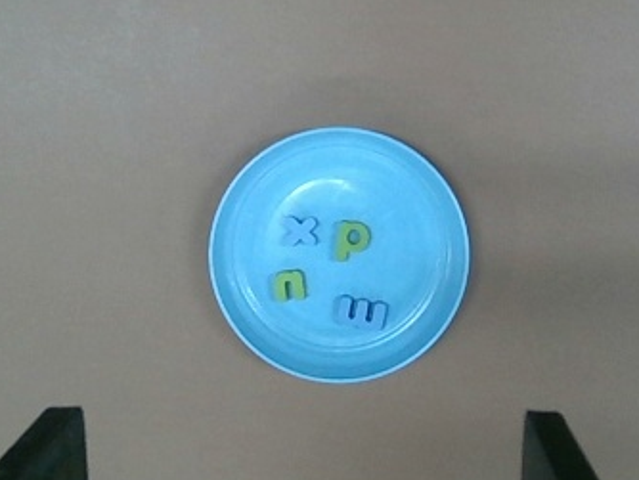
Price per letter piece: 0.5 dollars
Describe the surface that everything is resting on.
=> It is a plain, flat, brownish-grey surface.
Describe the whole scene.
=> A round blue plate sits on a plain brownish-grey surface, holding four small letter shapes, two green and two blue. The dark tips of a gripper show at the bottom left and bottom right corners.
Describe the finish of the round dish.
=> It looks smooth and slightly shiny, with a bright reflection near the top.
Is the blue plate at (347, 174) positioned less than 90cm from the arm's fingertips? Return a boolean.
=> True
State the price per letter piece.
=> 0.5 dollars
